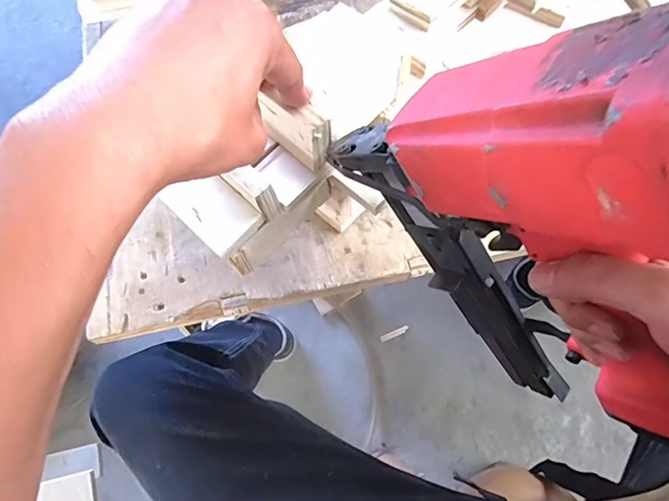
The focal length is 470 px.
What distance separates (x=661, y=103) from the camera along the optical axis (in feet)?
0.423

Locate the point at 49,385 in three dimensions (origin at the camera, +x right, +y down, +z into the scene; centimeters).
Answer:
(-10.7, 5.1, 17.4)

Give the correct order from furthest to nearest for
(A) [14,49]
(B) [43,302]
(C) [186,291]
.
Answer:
(A) [14,49]
(C) [186,291]
(B) [43,302]

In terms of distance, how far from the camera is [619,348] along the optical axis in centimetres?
24.6

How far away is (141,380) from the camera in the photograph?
46.5cm

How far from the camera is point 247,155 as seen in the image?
0.234 meters

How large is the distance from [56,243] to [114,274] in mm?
299

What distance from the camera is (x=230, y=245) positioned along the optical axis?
32.6 cm

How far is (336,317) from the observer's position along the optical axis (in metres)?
1.077

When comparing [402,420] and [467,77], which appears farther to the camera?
[402,420]

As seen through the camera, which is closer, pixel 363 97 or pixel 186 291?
pixel 363 97

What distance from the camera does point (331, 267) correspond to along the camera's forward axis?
1.433 feet

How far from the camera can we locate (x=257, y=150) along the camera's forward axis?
0.788ft

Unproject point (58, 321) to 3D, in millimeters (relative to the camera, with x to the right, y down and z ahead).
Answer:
(-98, 25, 163)

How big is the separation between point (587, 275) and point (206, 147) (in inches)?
7.05

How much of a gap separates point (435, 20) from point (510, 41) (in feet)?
0.797

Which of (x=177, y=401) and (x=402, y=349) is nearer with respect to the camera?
(x=177, y=401)

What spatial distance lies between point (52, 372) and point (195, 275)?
26.4 centimetres

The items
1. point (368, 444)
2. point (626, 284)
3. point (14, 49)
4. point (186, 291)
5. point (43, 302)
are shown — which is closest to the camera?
point (43, 302)

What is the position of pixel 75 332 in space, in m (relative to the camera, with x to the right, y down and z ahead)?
(-0.099, 0.031, 0.176)

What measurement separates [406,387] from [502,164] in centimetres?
91.4

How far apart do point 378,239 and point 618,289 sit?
10.21 inches

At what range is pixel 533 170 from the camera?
0.173 m
